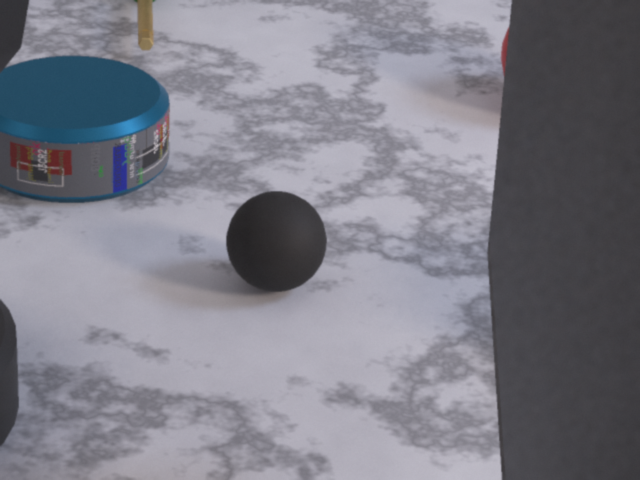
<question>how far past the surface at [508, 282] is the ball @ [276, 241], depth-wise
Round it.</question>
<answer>around 21 cm</answer>
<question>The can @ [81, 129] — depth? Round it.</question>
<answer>around 84 cm</answer>
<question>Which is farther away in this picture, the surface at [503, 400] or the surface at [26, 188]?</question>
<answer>the surface at [26, 188]</answer>
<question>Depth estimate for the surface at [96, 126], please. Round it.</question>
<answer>around 85 cm</answer>
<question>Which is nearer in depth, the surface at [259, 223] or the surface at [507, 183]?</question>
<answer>the surface at [507, 183]</answer>
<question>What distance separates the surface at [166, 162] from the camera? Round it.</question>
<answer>around 88 cm</answer>
